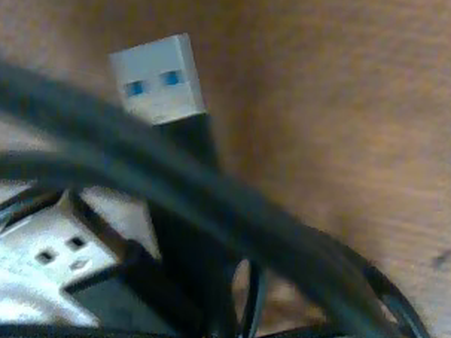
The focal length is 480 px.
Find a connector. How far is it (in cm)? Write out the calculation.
Location: (155, 75)
Opposite edges: (148, 43), (168, 123)
Size in pixels = √((168 - 148)² + (123 - 43)²) = 82 px
Physical size ≈ 1.9 cm
Distance = focal length × physical size / size in pixels = 480 × 1.9 / 82 = 11.1 cm
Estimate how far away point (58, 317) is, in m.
0.148
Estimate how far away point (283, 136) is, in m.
0.115
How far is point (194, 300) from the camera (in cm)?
12.0
